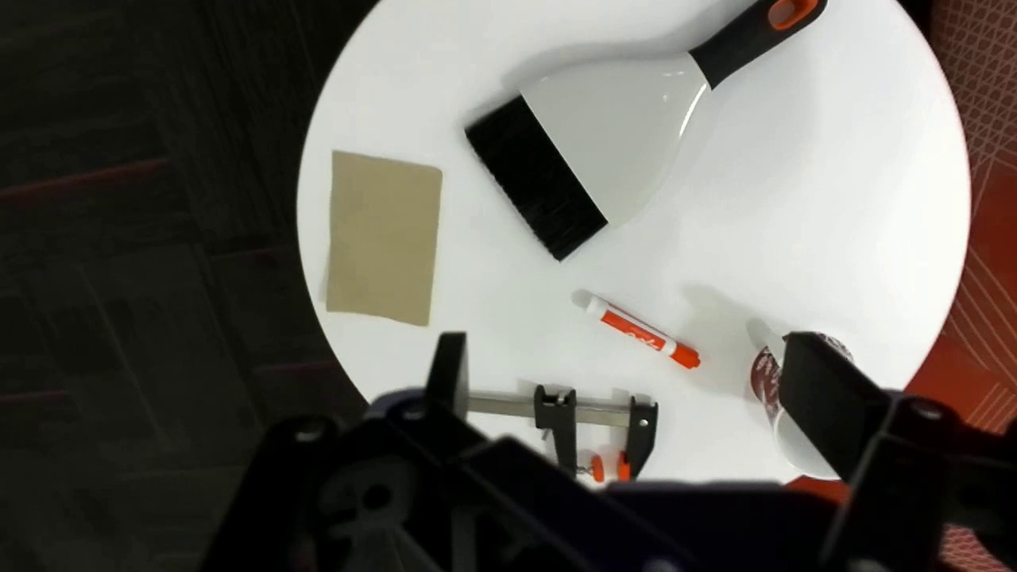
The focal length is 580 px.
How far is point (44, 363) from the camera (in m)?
1.525
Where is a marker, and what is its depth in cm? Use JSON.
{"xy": [594, 304], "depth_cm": 54.8}
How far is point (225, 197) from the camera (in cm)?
126.7
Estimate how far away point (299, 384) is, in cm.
144.0
